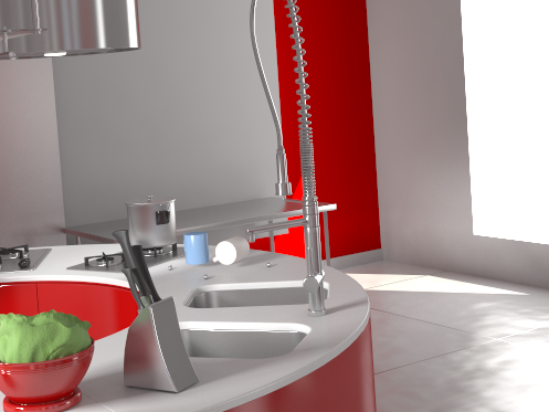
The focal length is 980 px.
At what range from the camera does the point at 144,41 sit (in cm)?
621

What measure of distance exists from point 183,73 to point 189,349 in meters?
3.99

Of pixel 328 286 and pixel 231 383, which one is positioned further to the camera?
pixel 328 286

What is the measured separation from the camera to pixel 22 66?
5.69 metres

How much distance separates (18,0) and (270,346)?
4.97 ft

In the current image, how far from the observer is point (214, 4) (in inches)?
256

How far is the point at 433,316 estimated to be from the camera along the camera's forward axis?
19.8 feet

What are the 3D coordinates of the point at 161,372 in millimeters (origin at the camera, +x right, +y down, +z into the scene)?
(-233, 342, 2034)

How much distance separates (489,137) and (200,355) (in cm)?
485

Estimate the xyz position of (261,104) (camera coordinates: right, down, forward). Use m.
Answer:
(-0.09, -0.70, 6.76)

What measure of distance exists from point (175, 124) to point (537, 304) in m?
2.54

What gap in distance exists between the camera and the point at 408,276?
7.20m

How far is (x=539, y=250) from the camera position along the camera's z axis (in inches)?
258

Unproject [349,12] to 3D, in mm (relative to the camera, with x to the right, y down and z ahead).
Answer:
(581, -1495, 7534)

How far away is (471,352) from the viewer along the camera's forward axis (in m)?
5.24

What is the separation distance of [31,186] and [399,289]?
260cm

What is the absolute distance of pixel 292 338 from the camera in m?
2.54

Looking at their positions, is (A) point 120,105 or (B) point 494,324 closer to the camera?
(B) point 494,324

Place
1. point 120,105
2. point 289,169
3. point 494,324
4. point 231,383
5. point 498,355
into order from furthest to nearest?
point 289,169
point 120,105
point 494,324
point 498,355
point 231,383

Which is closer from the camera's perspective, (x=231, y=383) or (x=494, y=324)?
(x=231, y=383)

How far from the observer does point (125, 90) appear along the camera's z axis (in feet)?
20.2

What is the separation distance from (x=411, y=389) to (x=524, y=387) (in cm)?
51

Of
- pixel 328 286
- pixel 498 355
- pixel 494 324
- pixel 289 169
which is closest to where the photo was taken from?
pixel 328 286
